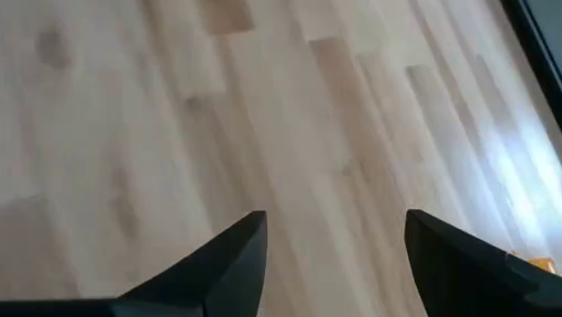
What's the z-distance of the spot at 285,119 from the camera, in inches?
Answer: 11.6 in
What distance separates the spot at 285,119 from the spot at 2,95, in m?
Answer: 0.193 m
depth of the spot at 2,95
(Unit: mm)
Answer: 247 mm
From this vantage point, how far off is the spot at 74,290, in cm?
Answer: 22.8 cm
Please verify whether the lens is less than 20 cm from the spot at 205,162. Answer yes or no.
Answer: no
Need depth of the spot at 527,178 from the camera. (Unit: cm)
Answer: 34.8 cm
